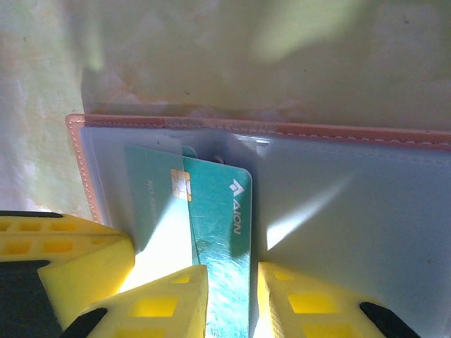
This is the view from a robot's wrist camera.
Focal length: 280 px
If the photo is flipped horizontally, on which side of the translucent pocket at (x=151, y=190) would the teal card at (x=223, y=211) appear: left or right?
Answer:
left
If someone meant to list the translucent pocket at (x=151, y=190) and the teal card at (x=223, y=211) from left to right but mistakenly went right to left, which would they name first, the translucent pocket at (x=151, y=190) or the teal card at (x=223, y=211)?
Answer:
the teal card
